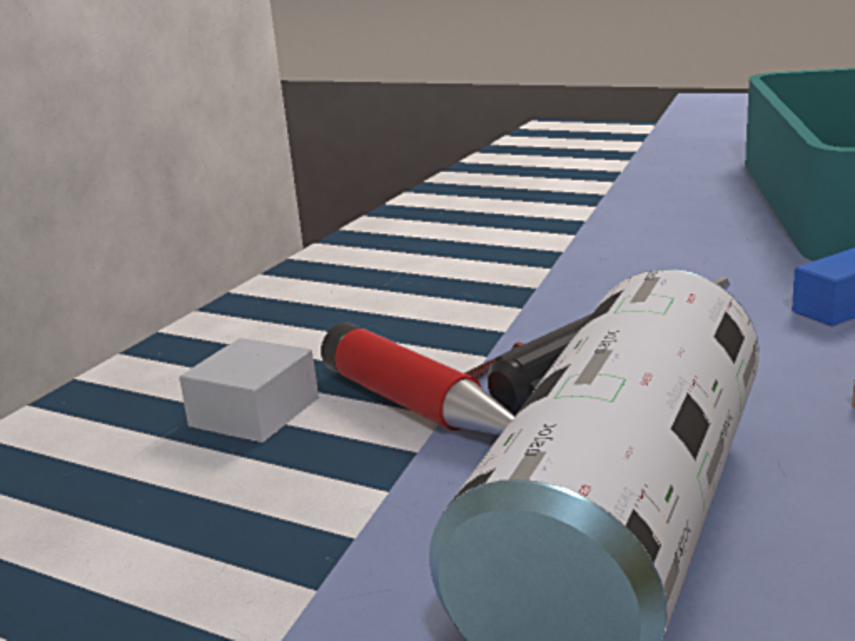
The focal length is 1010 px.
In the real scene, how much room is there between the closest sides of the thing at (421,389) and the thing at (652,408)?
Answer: 0.9 cm.
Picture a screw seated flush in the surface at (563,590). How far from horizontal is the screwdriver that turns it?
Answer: 0°.
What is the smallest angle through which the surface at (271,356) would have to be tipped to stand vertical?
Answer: 90°.
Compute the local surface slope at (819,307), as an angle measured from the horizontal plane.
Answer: 90°.
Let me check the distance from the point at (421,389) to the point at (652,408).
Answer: 11.0 cm.
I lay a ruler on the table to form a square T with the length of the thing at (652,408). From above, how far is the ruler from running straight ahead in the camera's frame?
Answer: 65°.
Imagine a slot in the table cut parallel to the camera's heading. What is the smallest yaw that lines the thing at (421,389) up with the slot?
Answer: 38°.
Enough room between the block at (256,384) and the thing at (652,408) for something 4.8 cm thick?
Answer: Yes.
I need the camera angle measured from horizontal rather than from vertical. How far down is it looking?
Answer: 23°.
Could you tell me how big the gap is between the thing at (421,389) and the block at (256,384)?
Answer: 1.1 cm.
